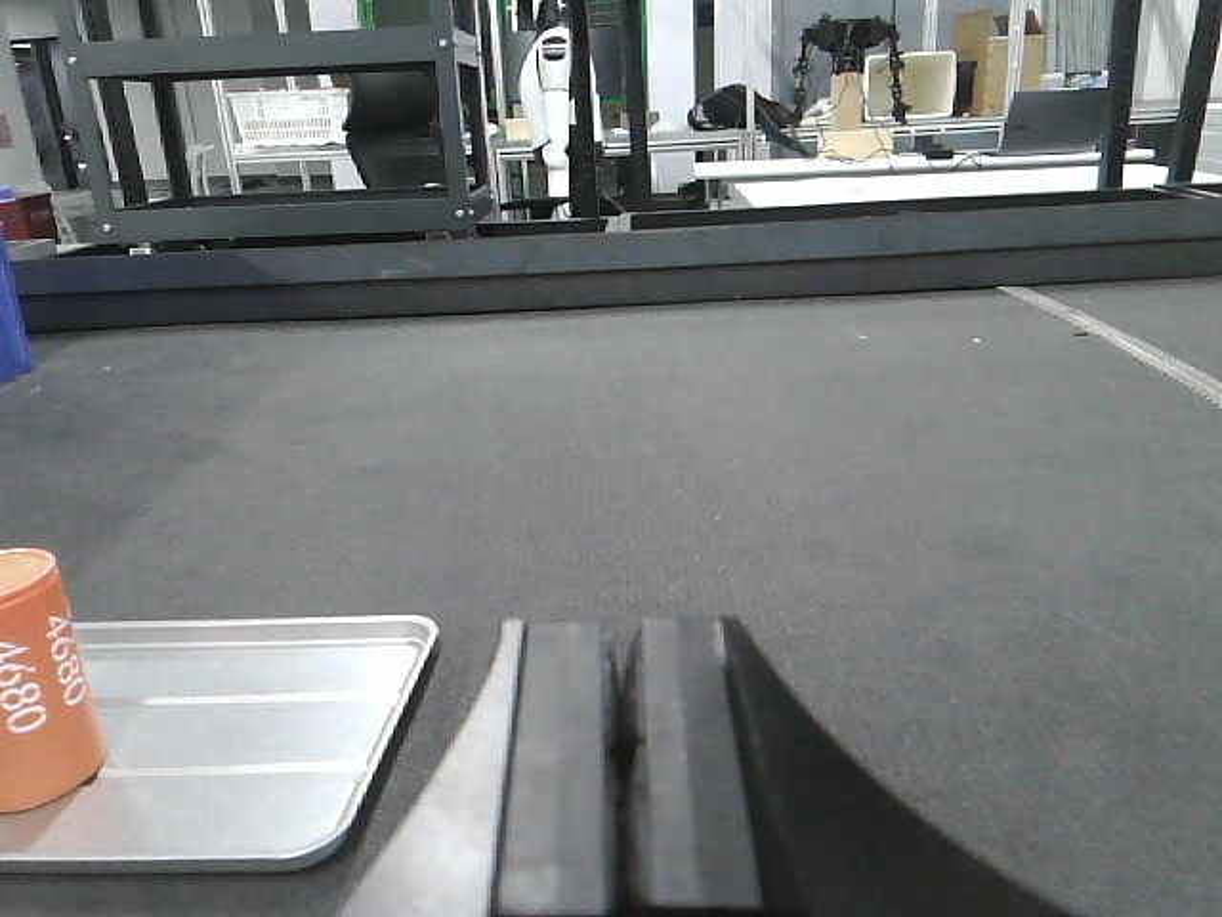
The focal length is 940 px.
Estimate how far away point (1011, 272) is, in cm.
101.9
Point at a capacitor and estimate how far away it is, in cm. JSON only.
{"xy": [42, 677], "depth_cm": 33.3}
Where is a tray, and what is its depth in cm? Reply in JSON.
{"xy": [231, 747], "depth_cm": 36.2}
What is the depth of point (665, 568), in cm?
47.9
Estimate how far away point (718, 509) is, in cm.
54.2
